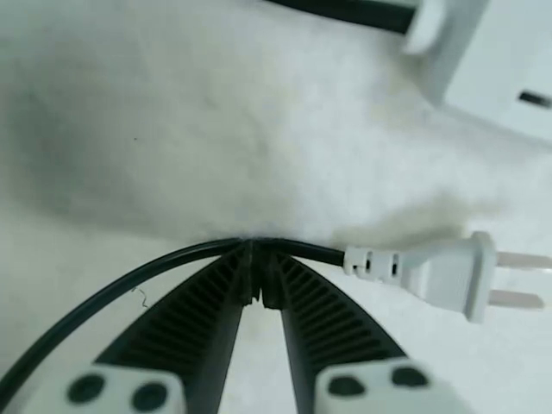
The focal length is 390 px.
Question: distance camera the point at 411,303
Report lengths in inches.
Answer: Around 6.2 in

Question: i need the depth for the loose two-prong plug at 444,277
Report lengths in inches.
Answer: Around 5.1 in

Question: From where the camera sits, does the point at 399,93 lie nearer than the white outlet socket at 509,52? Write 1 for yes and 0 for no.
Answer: 0

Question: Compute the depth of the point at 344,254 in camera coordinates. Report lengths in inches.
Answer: Around 5.7 in

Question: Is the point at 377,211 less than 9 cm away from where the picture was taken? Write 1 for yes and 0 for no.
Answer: 0

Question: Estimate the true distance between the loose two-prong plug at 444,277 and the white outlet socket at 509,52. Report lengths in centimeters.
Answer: Around 7.0 cm

